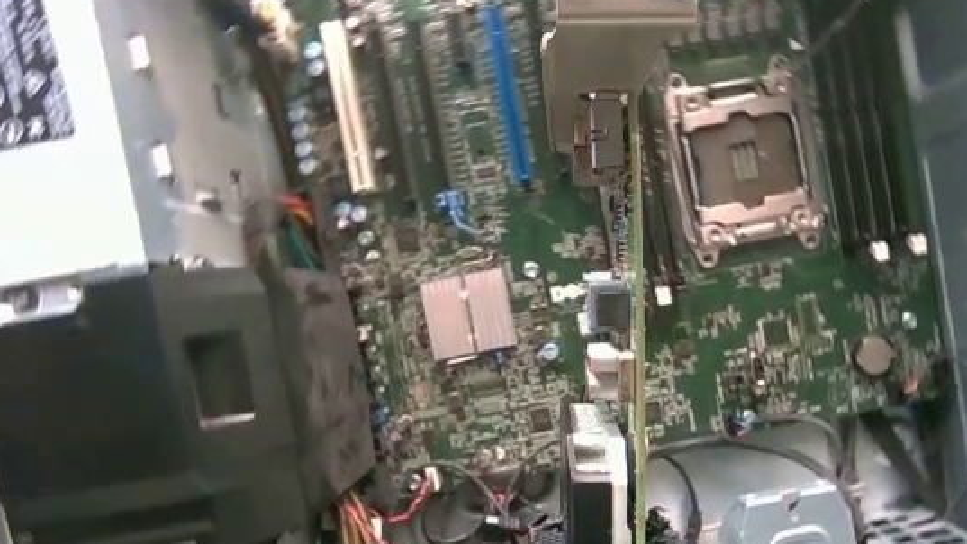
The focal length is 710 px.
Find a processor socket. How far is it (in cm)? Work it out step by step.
Position in the image: (737, 136)
Edge pixels: (730, 83), (756, 241)
Apparent span = √((756 − 730)² + (241 − 83)²) = 160 px
Actual span ≈ 8.3 cm
Distance from the camera = focal length × actual span / apparent span = 710 × 8.3 / 160 = 36.8 cm
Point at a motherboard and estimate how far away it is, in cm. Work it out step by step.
Position in the image: (793, 303)
Edge pixels: (328, 219), (905, 130)
Apparent span = √((905 − 328)² + (219 − 130)²) = 584 px
Actual span ≈ 30.7 cm
Distance from the camera = focal length × actual span / apparent span = 710 × 30.7 / 584 = 37.3 cm
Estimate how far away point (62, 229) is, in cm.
22.7
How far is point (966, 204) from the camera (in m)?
0.343
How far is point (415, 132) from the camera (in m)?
0.371
